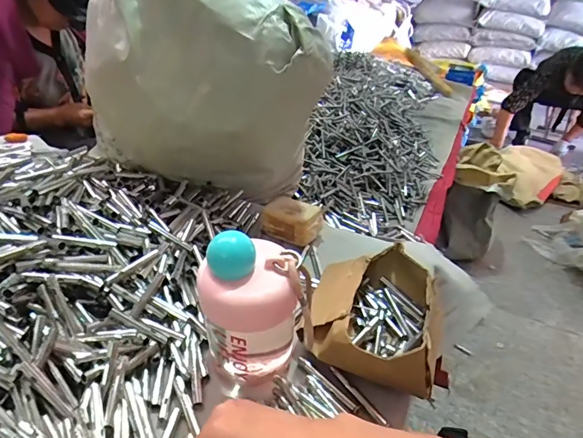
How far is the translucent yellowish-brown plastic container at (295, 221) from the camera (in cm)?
61.3
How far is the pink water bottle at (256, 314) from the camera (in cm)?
39.9
